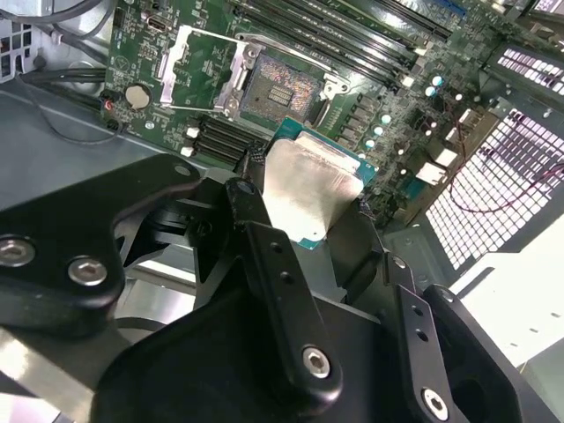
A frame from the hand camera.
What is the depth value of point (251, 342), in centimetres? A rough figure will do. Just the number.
7
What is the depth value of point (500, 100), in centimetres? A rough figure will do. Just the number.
27
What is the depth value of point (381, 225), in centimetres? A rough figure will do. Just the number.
38
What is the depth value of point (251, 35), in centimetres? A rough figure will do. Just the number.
27
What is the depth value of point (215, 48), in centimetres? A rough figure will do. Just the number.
28
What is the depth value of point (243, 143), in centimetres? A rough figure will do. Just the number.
33
